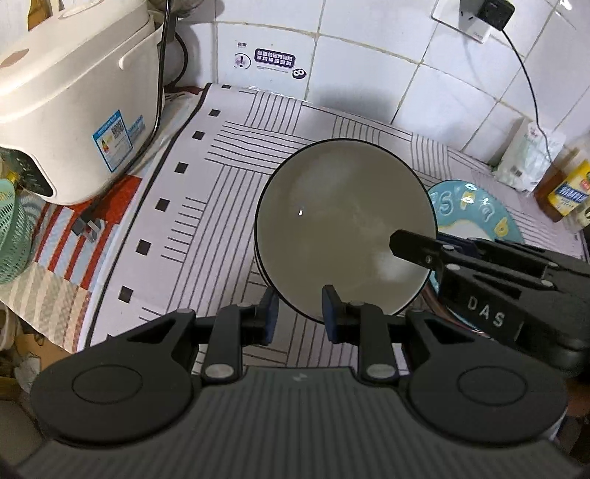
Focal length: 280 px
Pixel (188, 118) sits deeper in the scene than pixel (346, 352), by 4 in.
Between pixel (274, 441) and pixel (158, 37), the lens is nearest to pixel (274, 441).
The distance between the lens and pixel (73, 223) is 10 in.
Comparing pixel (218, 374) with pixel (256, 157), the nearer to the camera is pixel (218, 374).
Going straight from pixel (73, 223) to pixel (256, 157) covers 10 in.
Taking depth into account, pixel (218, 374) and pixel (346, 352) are 9 in apart.
